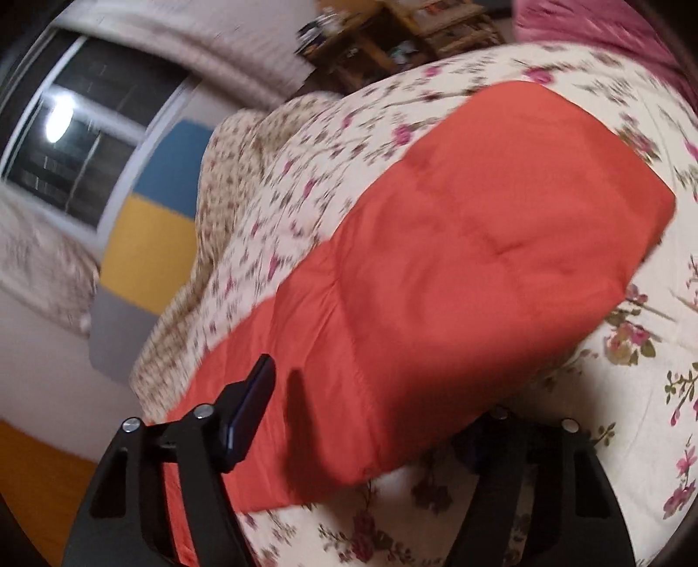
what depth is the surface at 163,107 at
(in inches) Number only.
35.8

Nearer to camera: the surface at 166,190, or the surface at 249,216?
surface at 249,216

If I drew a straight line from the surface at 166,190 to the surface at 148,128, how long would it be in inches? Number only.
21.9

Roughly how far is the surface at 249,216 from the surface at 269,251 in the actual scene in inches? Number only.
6.2

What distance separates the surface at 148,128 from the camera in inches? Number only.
35.8

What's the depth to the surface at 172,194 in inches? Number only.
33.5

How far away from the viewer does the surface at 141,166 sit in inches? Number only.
37.8

